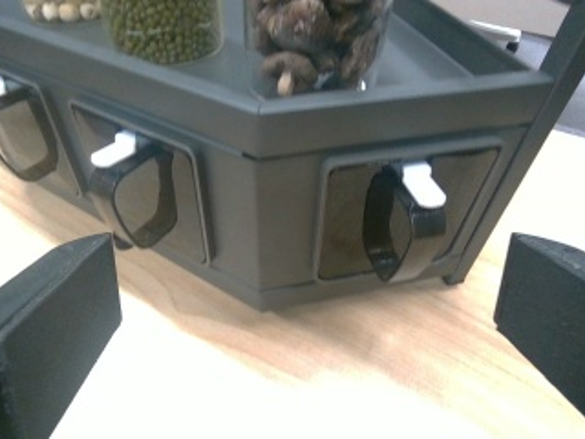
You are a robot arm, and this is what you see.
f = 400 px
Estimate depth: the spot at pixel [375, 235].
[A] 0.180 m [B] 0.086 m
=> [A] 0.180 m
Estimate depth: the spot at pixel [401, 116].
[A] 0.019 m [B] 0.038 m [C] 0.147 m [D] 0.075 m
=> [C] 0.147 m
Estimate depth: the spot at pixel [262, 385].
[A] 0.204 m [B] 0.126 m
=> [A] 0.204 m
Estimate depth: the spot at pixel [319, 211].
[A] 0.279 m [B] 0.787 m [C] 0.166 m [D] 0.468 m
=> [C] 0.166 m
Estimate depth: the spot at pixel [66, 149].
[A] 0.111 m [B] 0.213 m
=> [B] 0.213 m
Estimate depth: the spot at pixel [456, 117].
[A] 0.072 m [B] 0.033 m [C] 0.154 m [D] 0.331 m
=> [C] 0.154 m
